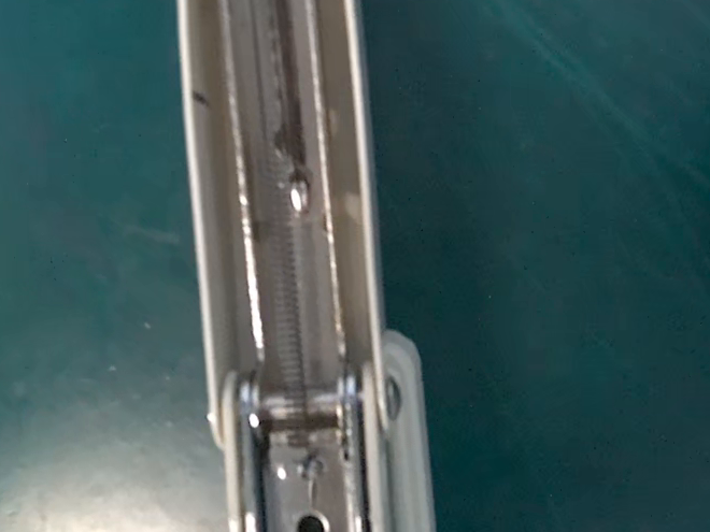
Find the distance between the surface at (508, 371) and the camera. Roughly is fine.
12 cm
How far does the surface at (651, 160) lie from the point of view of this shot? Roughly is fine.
12 cm
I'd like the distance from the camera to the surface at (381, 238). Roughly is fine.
12 cm
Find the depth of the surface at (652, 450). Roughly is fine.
12 cm
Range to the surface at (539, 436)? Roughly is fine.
12 cm
